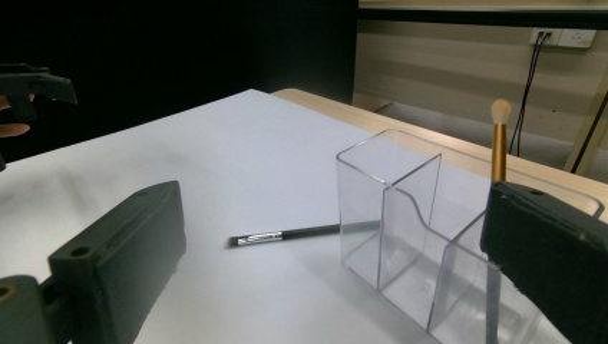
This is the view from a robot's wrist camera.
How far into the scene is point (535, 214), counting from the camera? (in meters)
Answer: I'd estimate 0.067 m.
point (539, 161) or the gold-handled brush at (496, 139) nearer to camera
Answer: the gold-handled brush at (496, 139)
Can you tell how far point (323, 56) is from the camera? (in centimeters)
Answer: That's 126.8 cm.
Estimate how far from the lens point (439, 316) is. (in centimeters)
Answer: 18.3 cm.
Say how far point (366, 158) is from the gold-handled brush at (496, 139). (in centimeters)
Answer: approx 8.1 cm
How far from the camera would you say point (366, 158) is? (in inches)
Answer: 8.8 in or so.
